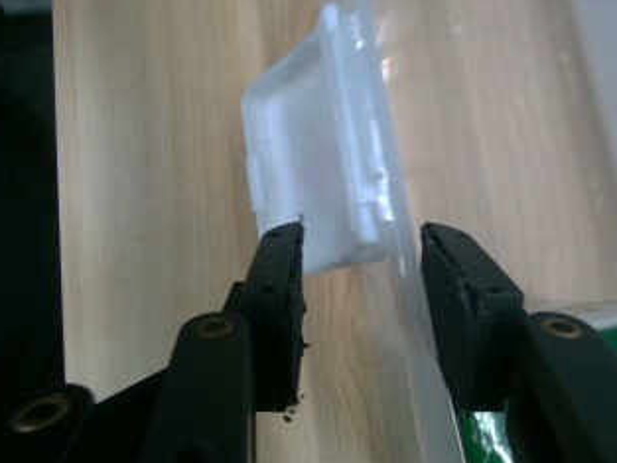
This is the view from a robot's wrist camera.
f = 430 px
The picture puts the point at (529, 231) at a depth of 195 mm.
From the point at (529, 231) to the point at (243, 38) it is 165 mm.
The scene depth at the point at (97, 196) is 197 mm.
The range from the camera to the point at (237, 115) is 203 mm.
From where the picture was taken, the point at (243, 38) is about 209 mm away.
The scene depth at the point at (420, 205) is 197 mm.
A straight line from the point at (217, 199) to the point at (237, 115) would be 42 mm long.
